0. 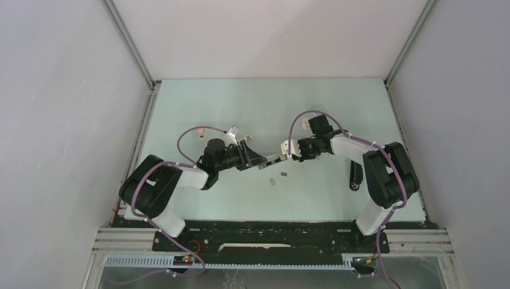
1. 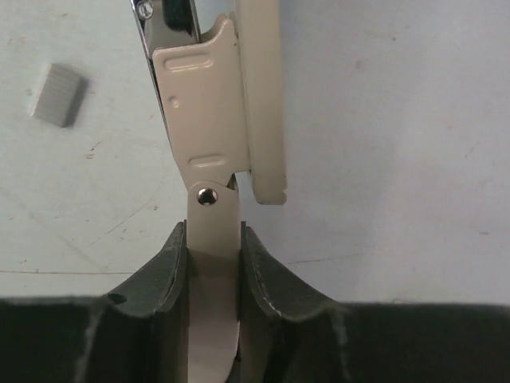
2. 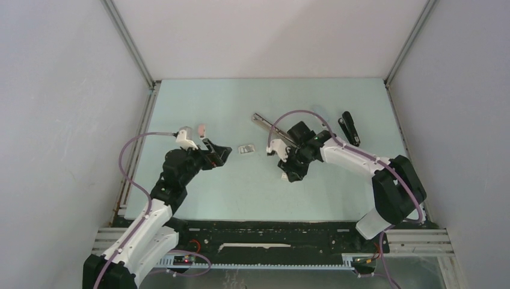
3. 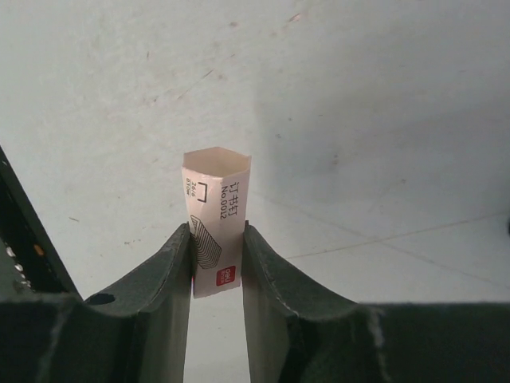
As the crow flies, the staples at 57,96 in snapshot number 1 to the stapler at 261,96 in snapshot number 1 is 9.0 centimeters.
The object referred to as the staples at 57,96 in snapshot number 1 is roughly 2.4 centimeters long.
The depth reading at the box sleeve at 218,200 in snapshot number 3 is 12.0 centimeters.
